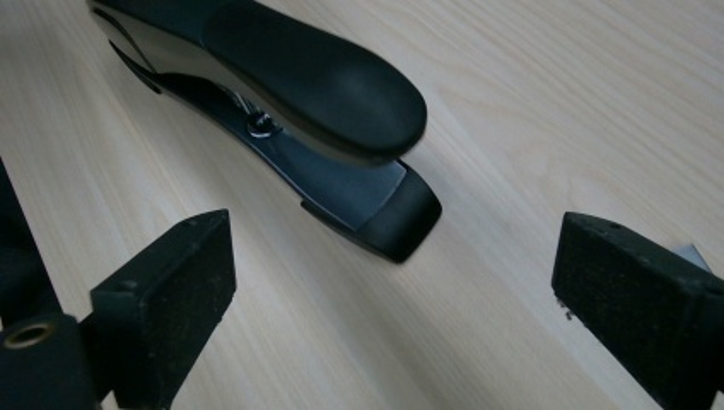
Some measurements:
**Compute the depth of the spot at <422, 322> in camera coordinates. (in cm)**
approximately 17.7 centimetres

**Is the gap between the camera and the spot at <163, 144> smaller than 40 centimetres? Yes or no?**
yes

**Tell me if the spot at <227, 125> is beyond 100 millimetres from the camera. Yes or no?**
yes

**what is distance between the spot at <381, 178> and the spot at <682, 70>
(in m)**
approximately 0.191 metres

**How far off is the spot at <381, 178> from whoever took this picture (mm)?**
approximately 187 millimetres

